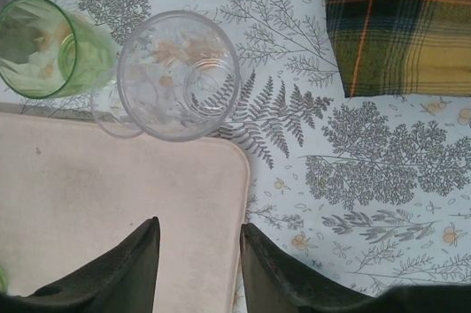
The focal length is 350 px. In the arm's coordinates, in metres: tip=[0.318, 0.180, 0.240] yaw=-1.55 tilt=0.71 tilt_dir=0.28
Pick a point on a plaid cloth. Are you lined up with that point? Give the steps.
Plaid cloth: at (405, 31)
Where the gripper would land if it went straight down: (248, 165)
Error right in the picture ≈ 0.125 m
Error up in the picture ≈ 0.116 m
Picture right, in the arm's axes = (cos(yaw), sin(yaw)) = (cos(-1.55), sin(-1.55)) = (0.021, -1.000)
Picture up, in the arm's axes = (-sin(yaw), cos(yaw)) = (1.000, 0.021)
Move = error right * picture right + error up * picture up = 0.125 * (0.021, -1.000) + 0.116 * (1.000, 0.021) = (0.119, -0.123) m
Target = tip + move = (0.318, 0.180) + (0.119, -0.123) = (0.437, 0.057) m
Length of the move = sqrt(0.119^2 + (-0.123)^2) = 0.171 m
Lined up (within 0.02 m)? 0.171 >= 0.02, so no
